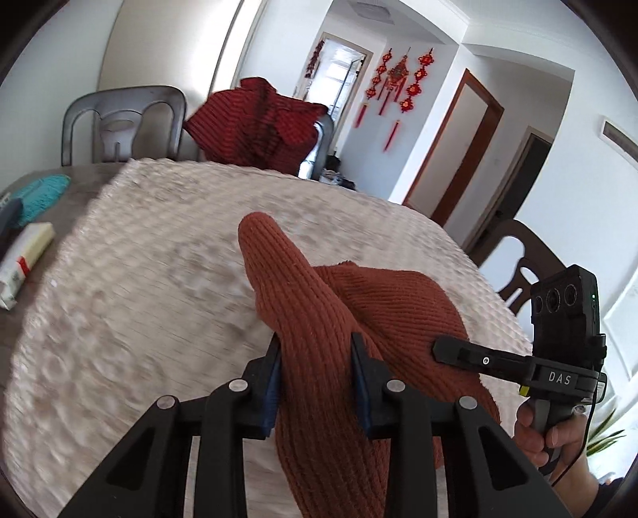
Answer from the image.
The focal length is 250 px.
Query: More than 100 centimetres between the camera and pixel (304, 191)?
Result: No.
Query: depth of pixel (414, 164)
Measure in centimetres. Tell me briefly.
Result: Measured from the camera, pixel (414, 164) is 213.2 centimetres away.
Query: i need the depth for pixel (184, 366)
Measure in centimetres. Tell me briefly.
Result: Measured from the camera, pixel (184, 366) is 16.7 centimetres away.
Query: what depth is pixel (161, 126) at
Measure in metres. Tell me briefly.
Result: Looking through the camera, pixel (161, 126) is about 0.486 metres away.
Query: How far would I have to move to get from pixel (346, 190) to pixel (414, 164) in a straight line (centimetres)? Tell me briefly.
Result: A string stretched from pixel (346, 190) to pixel (414, 164) would measure 200.5 centimetres.
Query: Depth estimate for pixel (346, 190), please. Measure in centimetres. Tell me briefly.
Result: The distance between the lens and pixel (346, 190) is 58.7 centimetres.
